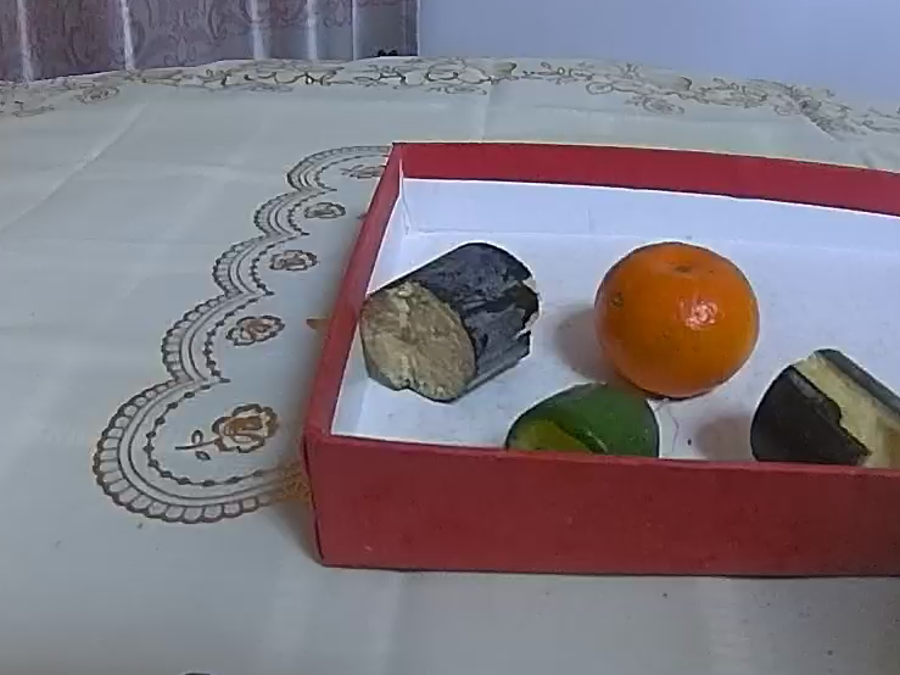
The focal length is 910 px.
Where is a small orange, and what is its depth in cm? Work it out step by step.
Position in the image: (674, 308)
Edge pixels: (596, 320), (758, 320)
Apparent size = 758 - 596 = 162 px
True size ≈ 4.3 cm
Distance = focal length * true size / apparent size = 910 * 4.3 / 162 = 24.2 cm
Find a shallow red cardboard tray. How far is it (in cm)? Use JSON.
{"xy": [396, 501], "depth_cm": 17.3}
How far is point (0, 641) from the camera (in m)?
0.16
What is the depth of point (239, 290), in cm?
28.9
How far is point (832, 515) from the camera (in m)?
0.17
